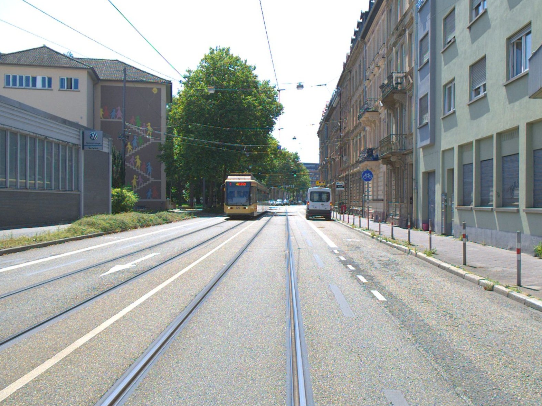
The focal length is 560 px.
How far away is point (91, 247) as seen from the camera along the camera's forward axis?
60.2 feet

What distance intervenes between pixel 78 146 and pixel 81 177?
1.93m

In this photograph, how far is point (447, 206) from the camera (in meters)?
23.7

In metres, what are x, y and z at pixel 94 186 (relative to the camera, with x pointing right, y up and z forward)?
(-12.19, 1.09, 39.27)

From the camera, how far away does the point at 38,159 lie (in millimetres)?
30476

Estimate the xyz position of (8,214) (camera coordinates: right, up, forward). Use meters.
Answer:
(-12.54, -0.52, 27.37)

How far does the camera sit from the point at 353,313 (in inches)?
302

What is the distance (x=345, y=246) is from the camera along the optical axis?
1954 centimetres

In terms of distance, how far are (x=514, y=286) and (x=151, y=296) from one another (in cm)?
636

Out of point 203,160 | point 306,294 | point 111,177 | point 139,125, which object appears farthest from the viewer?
point 139,125

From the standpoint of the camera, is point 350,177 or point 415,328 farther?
point 350,177

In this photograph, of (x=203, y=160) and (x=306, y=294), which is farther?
(x=203, y=160)

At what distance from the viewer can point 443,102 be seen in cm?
2400

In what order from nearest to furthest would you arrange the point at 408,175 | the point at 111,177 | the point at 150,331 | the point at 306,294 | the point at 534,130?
the point at 150,331 → the point at 306,294 → the point at 534,130 → the point at 408,175 → the point at 111,177

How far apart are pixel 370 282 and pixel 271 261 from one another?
407 centimetres

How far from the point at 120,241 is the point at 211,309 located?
45.4 ft

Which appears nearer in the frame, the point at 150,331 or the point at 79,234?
the point at 150,331

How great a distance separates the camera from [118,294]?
910cm

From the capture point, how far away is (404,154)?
1235 inches

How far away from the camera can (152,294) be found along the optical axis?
9.16 m

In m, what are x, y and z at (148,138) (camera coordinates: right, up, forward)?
(-13.71, 6.94, 63.44)

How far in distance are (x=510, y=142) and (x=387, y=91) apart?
54.3 feet

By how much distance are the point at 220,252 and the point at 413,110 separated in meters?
16.5
